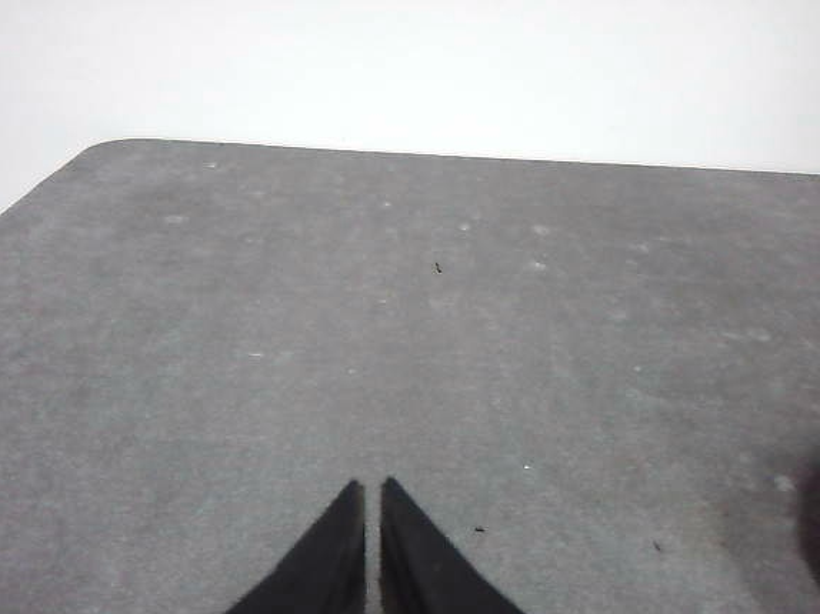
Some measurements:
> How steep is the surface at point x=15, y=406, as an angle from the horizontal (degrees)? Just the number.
0
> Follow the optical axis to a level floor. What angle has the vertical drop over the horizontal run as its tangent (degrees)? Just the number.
30
